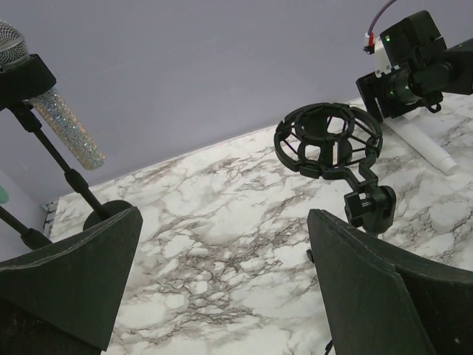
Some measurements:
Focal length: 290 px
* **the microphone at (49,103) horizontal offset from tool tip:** Left 260 millimeters.
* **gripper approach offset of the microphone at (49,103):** 263 millimeters.
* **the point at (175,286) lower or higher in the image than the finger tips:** Lower.
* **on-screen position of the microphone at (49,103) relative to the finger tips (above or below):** Above.
